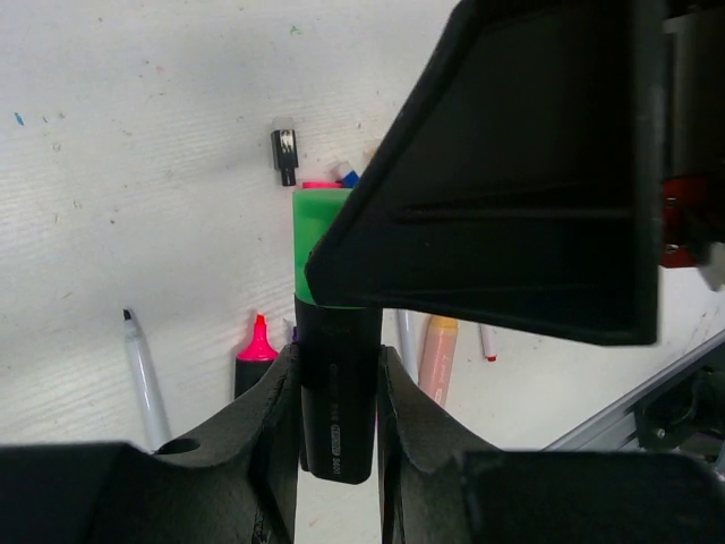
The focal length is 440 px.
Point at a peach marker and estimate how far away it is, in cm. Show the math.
Location: (442, 334)
Edge pixels: (422, 358), (452, 363)
Span in pixels = √((452 - 422)² + (363 - 358)²) = 30 px
Physical span ≈ 2.2 cm
Distance from the camera = focal length · physical span / span in pixels = 440 · 2.2 / 30 = 32.3 cm
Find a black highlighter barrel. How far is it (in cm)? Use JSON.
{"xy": [338, 339], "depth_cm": 12.8}
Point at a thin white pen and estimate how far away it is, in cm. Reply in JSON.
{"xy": [137, 348], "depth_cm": 25.1}
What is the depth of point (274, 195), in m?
0.277
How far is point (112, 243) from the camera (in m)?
0.242
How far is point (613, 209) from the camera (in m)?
0.073
